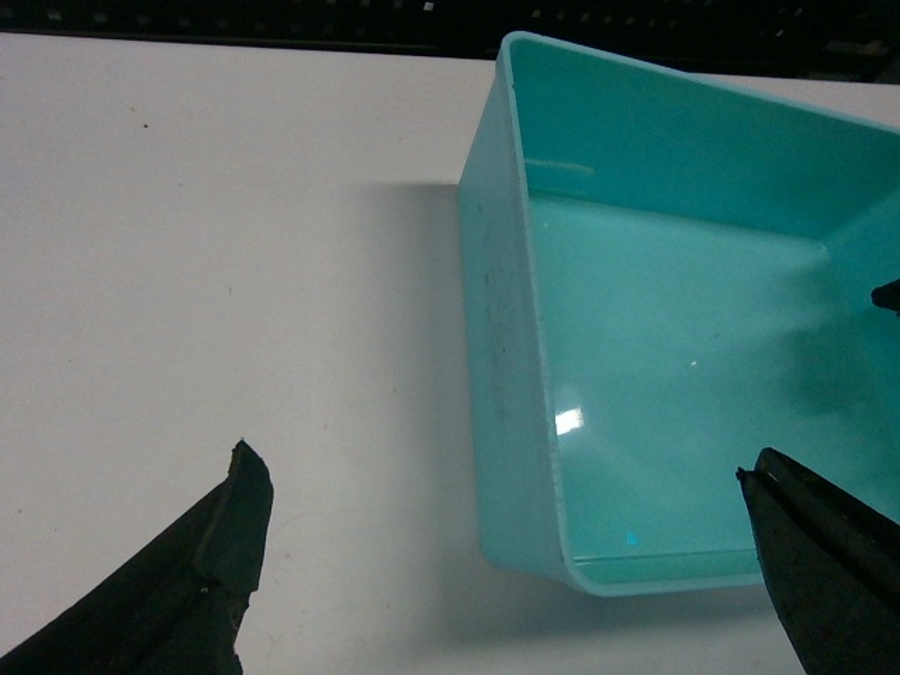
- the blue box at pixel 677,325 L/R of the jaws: Right.
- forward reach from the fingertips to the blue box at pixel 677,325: 9.3 in.
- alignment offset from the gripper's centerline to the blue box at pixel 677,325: 5.0 in to the right, 3.8 in down.
